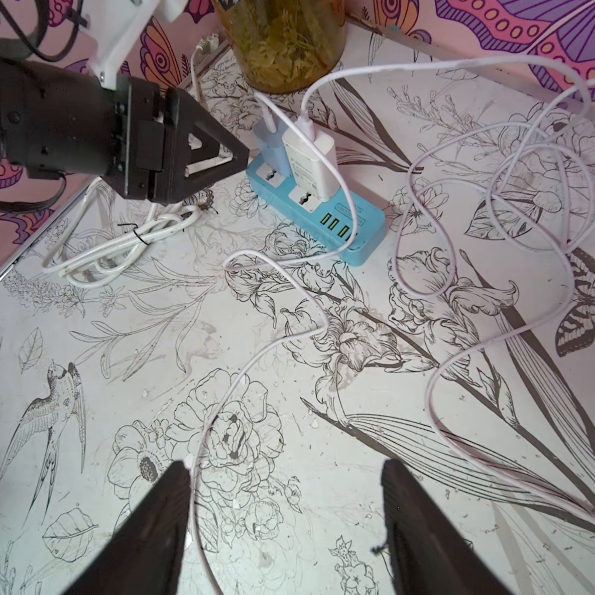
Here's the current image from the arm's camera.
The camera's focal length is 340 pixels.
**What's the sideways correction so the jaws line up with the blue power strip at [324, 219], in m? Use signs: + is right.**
+0.04

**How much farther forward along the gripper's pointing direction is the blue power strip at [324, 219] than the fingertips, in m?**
0.26

